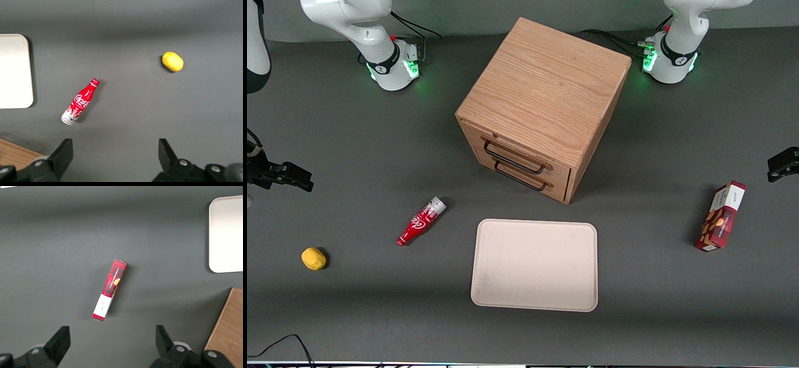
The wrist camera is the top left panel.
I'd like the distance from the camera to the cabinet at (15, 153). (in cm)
About 53.9 cm.
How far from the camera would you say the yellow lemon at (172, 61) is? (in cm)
About 51.1 cm.
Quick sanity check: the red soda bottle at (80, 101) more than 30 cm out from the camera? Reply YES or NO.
YES.
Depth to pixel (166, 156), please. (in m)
About 0.110 m.
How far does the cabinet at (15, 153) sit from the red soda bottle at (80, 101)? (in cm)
About 32.0 cm.
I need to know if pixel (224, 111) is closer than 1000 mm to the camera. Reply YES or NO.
YES.
